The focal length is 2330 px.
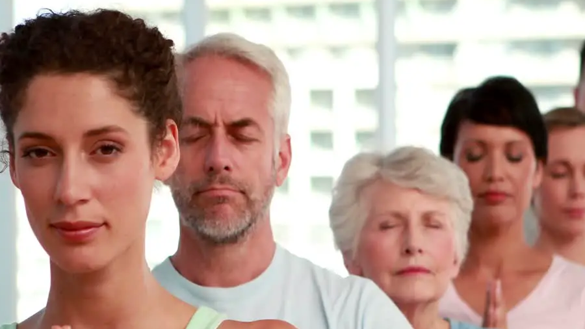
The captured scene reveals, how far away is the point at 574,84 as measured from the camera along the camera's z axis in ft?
35.7

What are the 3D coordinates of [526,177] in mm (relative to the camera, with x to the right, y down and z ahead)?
(497, 28, 4935)

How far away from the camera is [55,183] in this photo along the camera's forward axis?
2.52 m

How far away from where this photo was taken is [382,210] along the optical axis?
14.6 feet

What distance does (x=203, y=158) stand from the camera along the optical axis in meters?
3.68

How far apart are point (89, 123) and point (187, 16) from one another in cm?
866

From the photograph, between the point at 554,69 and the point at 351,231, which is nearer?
the point at 351,231

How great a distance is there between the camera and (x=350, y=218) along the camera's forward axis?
4514 mm

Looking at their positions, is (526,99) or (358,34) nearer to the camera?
(526,99)

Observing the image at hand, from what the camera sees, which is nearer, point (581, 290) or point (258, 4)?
point (581, 290)

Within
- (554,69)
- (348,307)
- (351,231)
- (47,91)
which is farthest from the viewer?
(554,69)

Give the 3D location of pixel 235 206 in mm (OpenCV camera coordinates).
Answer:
(-90, 67, 3696)

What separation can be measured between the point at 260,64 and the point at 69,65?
1.28m

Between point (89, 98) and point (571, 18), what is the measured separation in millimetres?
8377

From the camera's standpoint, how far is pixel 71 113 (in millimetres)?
2547

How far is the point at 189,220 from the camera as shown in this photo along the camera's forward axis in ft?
12.3

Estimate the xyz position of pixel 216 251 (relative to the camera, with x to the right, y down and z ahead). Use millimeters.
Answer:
(-122, 140, 3735)

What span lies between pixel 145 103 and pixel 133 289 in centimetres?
22

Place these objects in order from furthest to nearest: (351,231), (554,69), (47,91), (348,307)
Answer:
(554,69)
(351,231)
(348,307)
(47,91)

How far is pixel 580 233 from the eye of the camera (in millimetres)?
5330

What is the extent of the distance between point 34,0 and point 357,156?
540cm

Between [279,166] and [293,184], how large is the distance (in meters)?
7.93

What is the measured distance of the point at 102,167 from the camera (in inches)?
100
